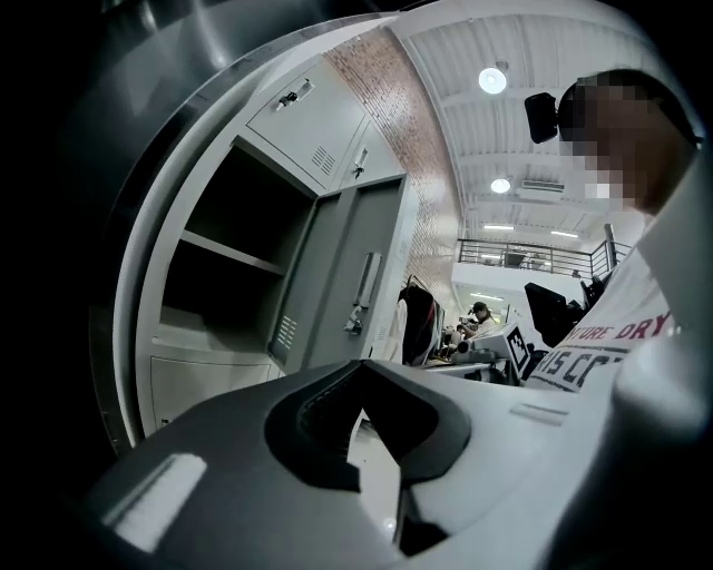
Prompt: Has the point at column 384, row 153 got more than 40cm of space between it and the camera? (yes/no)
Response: Yes.

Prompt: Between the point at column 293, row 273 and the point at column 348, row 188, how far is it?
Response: Around 23.7cm.

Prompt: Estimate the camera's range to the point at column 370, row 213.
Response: Around 29.4cm.

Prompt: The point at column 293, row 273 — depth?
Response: Around 39.6cm.

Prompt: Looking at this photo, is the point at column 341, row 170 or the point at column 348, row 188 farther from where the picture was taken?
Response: The point at column 341, row 170.

